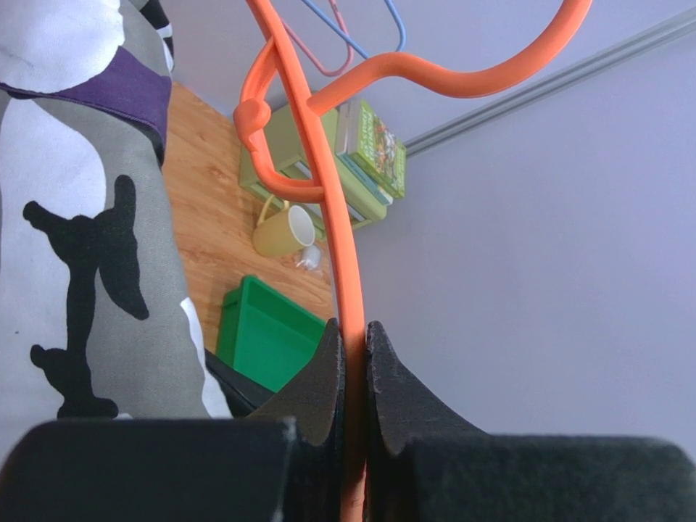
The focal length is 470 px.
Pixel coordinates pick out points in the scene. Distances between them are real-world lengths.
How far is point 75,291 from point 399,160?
0.932 m

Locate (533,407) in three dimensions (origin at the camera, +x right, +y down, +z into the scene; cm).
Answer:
(34.3, 27.0, 85.5)

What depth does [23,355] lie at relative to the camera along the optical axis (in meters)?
0.177

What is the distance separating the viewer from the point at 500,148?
1035mm

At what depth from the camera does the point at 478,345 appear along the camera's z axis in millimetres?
942

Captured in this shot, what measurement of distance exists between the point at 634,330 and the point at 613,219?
210 millimetres

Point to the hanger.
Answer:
(346, 261)

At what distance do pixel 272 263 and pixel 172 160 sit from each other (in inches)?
10.83

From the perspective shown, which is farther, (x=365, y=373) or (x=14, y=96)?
(x=14, y=96)

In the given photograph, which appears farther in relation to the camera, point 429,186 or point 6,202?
point 429,186

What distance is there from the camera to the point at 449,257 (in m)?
1.032

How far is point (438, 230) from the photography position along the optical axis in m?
1.063

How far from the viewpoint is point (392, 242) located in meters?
1.119

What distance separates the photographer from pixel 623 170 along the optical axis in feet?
2.894

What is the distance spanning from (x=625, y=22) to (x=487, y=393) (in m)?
0.760

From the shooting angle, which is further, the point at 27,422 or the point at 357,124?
the point at 357,124

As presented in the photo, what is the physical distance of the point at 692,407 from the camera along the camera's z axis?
2.390 feet

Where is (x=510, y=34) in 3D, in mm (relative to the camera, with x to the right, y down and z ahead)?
(310, -431, 886)
